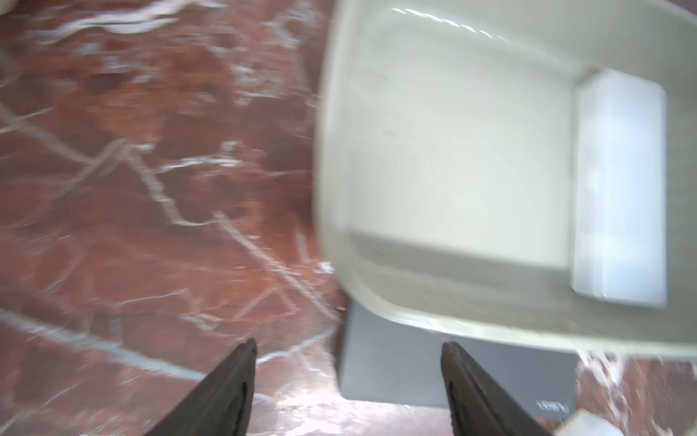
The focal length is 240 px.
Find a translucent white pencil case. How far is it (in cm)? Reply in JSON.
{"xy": [618, 188], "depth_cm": 21.6}
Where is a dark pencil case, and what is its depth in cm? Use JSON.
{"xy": [433, 373], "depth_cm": 17.6}
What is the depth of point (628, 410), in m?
0.235
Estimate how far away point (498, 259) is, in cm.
22.0
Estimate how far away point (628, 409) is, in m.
0.235
